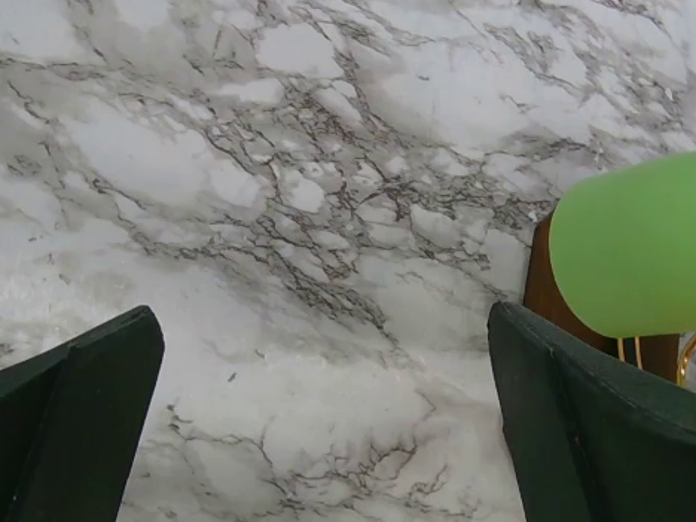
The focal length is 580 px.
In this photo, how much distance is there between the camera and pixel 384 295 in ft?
1.204

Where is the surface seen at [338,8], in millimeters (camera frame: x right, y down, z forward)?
(-7, -174, 395)

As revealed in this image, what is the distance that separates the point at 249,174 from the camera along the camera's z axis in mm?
349

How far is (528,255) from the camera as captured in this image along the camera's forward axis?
1.357ft

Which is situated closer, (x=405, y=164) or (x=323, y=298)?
(x=323, y=298)

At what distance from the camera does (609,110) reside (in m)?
0.473

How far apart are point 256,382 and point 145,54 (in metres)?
0.202

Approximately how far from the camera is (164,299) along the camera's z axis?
1.046ft

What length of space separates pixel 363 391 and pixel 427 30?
26.0 cm

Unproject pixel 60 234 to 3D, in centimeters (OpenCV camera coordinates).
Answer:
(-15.1, -1.4, 30.6)

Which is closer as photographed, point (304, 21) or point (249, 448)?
point (249, 448)

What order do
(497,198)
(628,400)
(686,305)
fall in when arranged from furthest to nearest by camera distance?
1. (497,198)
2. (686,305)
3. (628,400)

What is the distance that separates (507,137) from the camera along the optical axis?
428mm

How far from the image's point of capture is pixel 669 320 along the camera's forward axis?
0.246 meters

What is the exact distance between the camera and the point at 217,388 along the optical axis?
12.62 inches

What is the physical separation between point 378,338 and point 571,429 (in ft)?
0.870

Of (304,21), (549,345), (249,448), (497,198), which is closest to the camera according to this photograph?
(549,345)

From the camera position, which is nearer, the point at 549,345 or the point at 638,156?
the point at 549,345

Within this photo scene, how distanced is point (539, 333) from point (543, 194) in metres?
0.336

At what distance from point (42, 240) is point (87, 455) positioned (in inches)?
9.00

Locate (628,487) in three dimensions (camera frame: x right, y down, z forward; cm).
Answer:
(3.8, 3.0, 7.8)

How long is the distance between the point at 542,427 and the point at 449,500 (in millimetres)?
272

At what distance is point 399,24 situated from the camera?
41.1 centimetres
